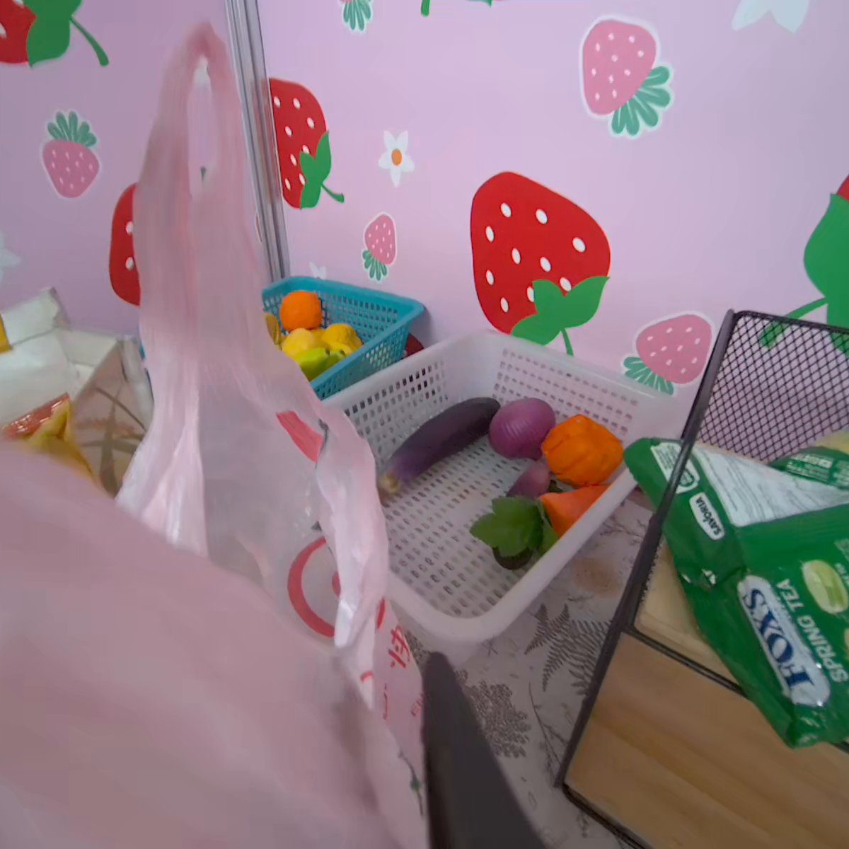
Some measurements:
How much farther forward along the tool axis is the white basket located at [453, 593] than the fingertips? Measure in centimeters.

About 24.2 centimeters, forward only.

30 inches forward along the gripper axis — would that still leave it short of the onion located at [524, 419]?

No.

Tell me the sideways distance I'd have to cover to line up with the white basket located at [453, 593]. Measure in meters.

That's 0.070 meters to the right.

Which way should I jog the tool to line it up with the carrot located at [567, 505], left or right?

That's right.

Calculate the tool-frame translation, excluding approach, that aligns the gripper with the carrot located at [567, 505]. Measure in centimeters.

It's 16.6 centimeters to the right and 16.2 centimeters down.

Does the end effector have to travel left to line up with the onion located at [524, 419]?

No.

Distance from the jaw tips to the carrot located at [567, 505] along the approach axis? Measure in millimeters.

266 millimeters or so.

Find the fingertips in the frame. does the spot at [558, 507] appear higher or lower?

The spot at [558, 507] is higher in the frame.

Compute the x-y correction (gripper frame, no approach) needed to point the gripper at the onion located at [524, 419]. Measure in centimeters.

In the tool frame, pointing the fingers straight at the onion located at [524, 419] calls for a shift of 16.4 centimeters to the right and 15.0 centimeters down.

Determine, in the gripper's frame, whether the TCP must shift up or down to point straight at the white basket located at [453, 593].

Go down.

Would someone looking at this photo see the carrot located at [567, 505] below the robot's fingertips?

No.

